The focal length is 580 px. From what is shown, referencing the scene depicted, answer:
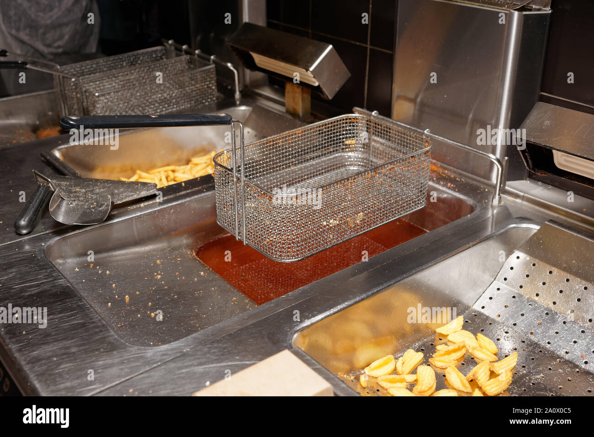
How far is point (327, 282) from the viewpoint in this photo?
3.61 ft

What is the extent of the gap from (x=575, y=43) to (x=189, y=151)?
3.85ft

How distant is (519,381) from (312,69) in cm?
93

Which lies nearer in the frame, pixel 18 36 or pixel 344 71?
pixel 344 71

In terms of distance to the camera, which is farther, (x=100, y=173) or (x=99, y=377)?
(x=100, y=173)

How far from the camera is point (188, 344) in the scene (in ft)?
3.10

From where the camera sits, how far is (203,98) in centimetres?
196

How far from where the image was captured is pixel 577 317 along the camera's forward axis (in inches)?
46.6

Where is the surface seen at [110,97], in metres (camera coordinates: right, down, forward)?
(-0.56, -0.36, 1.75)

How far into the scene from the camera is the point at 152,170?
182cm

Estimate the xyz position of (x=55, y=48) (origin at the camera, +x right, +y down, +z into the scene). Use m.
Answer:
(-0.92, -0.65, 2.24)

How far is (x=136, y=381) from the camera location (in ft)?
2.85

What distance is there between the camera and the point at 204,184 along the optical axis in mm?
1489

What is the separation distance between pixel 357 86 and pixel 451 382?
102cm

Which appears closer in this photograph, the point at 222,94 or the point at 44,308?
the point at 44,308

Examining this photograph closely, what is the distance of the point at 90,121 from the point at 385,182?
1.97ft

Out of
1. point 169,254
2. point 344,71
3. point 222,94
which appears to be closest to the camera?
point 169,254

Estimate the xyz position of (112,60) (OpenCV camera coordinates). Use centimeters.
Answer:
(-64, -55, 204)

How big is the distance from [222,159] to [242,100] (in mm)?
815

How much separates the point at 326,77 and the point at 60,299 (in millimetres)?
923

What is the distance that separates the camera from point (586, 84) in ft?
4.01

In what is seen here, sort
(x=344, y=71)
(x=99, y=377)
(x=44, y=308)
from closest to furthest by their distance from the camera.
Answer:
(x=99, y=377) → (x=44, y=308) → (x=344, y=71)

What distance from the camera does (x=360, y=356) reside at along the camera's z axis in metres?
1.09
